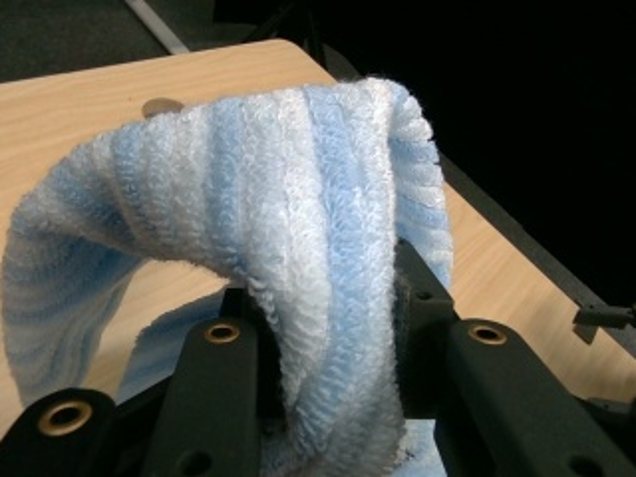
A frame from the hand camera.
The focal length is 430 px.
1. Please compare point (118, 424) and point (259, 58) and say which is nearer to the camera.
point (118, 424)
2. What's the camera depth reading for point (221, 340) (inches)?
2.8
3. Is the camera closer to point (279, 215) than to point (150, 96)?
Yes
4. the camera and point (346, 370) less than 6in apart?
Yes
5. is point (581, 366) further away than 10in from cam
Yes
